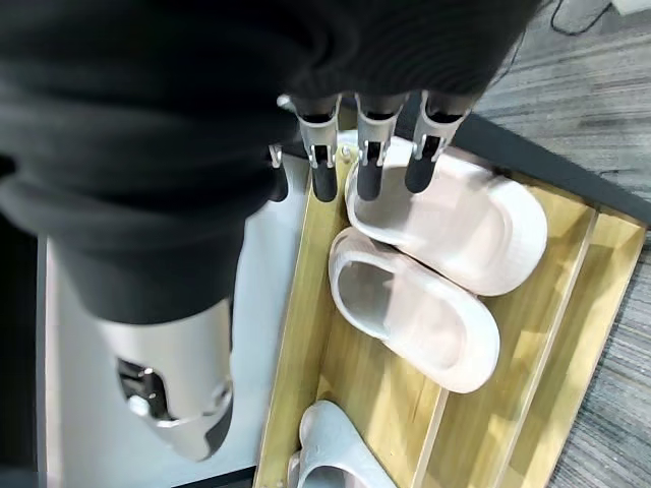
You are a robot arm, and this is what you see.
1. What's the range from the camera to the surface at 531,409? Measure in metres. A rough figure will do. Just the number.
0.53
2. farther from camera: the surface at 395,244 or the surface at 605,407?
surface at 605,407
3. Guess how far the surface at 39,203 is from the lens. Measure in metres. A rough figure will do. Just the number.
0.04
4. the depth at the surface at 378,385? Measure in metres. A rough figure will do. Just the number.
0.38
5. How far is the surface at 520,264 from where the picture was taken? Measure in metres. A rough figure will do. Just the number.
0.22
